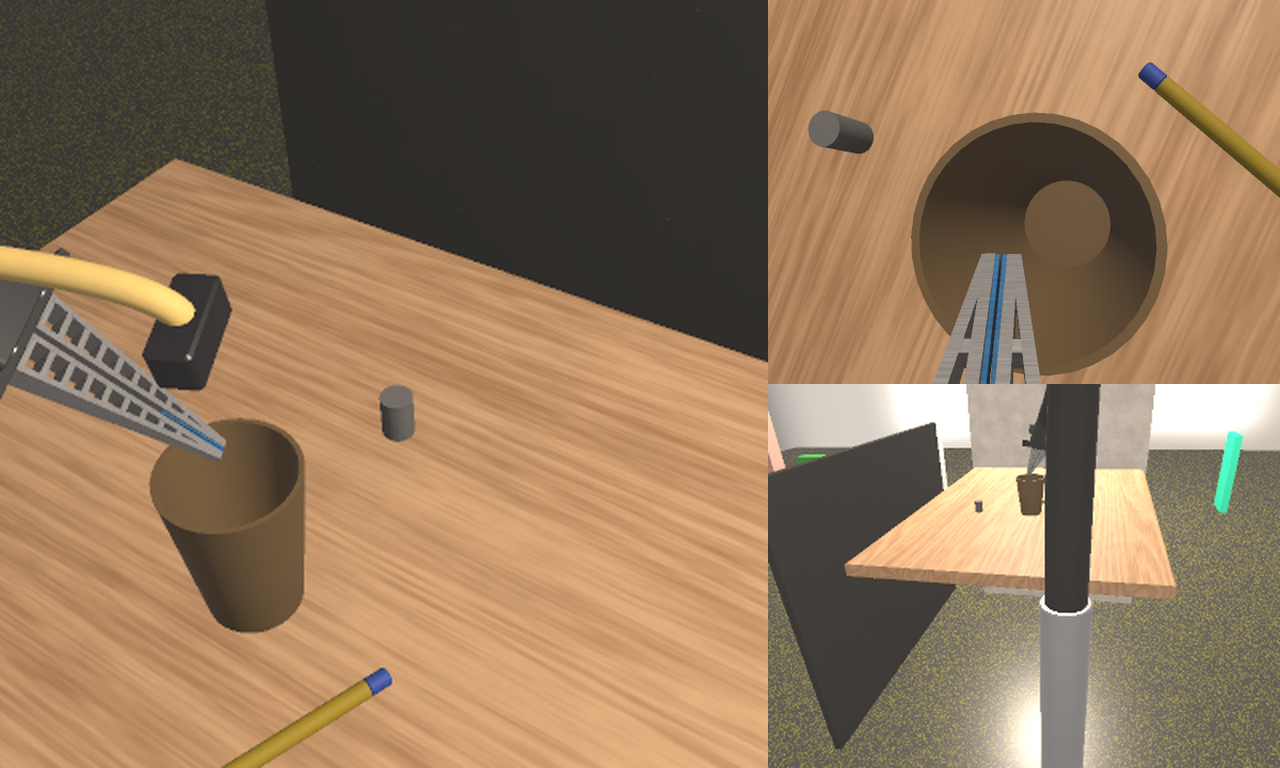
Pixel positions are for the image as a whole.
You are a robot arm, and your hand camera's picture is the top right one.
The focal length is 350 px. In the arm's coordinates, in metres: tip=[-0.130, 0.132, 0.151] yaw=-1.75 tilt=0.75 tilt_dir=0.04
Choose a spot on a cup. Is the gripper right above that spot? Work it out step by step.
Cup: pixel (1053, 229)
Where the gripper would land, going straight down: (1056, 229)
Offset right in the image ≈ -0.002 m
Offset up in the image ≈ 0.001 m
Image right, in the arm's axes = (cos(yaw), sin(yaw)) = (cos(-1.75), sin(-1.75)) = (-0.178, -0.984)
Image up, in the arm's axes = (-sin(yaw), cos(yaw)) = (0.984, -0.178)
Move = offset right × image right + offset up × image up = -0.002 × (-0.178, -0.984) + 0.001 × (0.984, -0.178) = (0.001, 0.002) m
Target = tip + move = (-0.130, 0.132) + (0.001, 0.002) = (-0.129, 0.134) m
Length of the move = √(0.001² + 0.002²) = 0.002 m
Lined up (within 0.02 m)? 0.002 < 0.02, so yes
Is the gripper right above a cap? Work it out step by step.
Cap: pixel (839, 132)
Where the gripper would land, going straight down: (1056, 229)
Offset right in the image ≈ -0.127 m
Offset up in the image ≈ 0.058 m
Image right, in the arm's axes = (cos(yaw), sin(yaw)) = (cos(-1.75), sin(-1.75)) = (-0.178, -0.984)
Image up, in the arm's axes = (-sin(yaw), cos(yaw)) = (0.984, -0.178)
Move = offset right × image right + offset up × image up = -0.127 × (-0.178, -0.984) + 0.058 × (0.984, -0.178) = (0.080, 0.115) m
Target = tip + move = (-0.130, 0.132) + (0.080, 0.115) = (-0.050, 0.247) m
Length of the move = √(0.080² + 0.115²) = 0.140 m
Lined up (within 0.02 m)? 0.140 ≥ 0.02, so no
